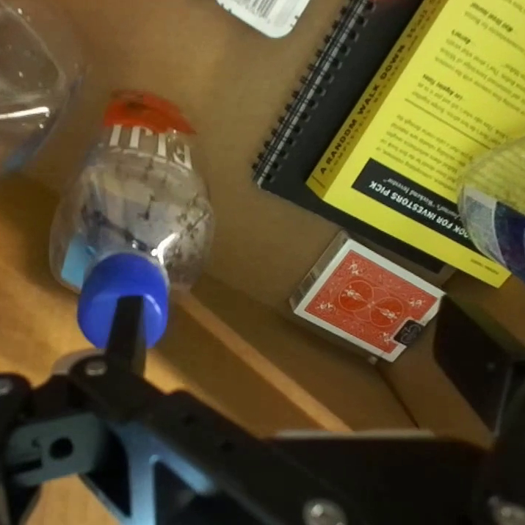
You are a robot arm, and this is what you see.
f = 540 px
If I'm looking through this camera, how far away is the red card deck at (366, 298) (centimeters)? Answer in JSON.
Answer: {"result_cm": 37.3}
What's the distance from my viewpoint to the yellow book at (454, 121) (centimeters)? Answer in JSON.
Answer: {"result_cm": 29.9}
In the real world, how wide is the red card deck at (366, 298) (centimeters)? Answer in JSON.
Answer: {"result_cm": 6.6}
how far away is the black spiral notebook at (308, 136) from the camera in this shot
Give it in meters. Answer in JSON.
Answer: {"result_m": 0.329}
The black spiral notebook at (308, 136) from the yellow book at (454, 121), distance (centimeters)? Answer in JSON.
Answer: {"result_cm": 8.1}
